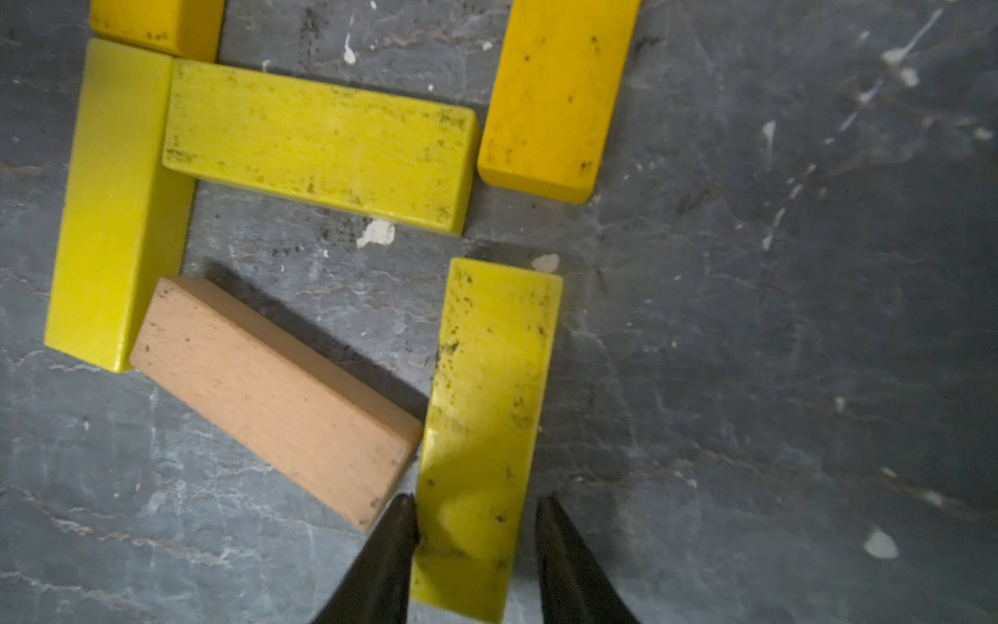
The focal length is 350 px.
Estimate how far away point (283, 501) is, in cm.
11.6
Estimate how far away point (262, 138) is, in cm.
9.5
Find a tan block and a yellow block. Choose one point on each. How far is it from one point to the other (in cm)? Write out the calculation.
Tan block: at (275, 395), depth ~ 9.9 cm
Yellow block: at (500, 302), depth ~ 8.5 cm
Difference across the image ~ 6.7 cm
Depth difference = 9.9 - 8.5 = 1.4 cm
Straight-line distance = sqrt(difference across the image**2 + depth difference**2) = sqrt(6.7**2 + 1.4**2) = 6.8 cm
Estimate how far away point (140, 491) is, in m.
0.12
